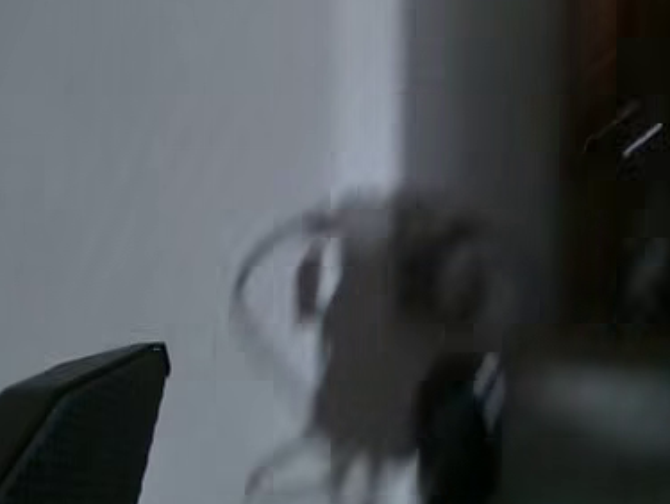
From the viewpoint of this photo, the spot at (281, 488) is 0.57 m away.
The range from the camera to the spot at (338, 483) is 0.57 m.
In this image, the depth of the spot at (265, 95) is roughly 0.59 m.
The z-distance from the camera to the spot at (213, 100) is 0.59 m.
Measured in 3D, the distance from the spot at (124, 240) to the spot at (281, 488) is 0.24 m.
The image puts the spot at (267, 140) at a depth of 0.59 m.
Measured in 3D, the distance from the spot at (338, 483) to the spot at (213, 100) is 0.33 m.
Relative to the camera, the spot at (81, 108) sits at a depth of 0.60 m.
